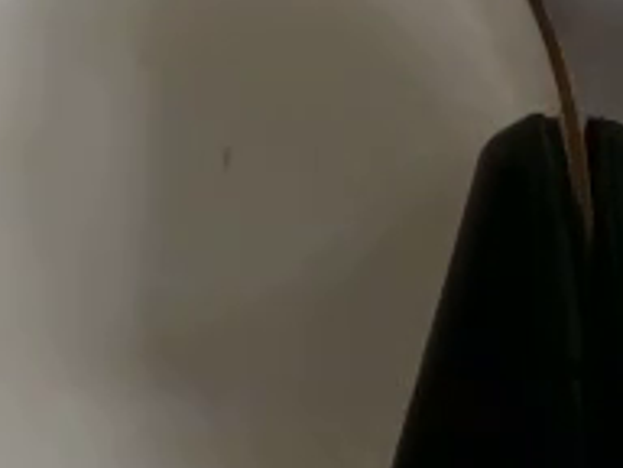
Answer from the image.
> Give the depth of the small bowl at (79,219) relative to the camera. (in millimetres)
169mm.
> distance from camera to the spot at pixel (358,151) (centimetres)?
15.2cm.
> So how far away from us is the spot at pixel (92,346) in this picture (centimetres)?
16.9cm.
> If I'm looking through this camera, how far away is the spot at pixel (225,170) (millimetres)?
160mm.
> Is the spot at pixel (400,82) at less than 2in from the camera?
No.
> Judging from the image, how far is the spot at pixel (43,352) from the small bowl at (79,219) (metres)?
0.021m.
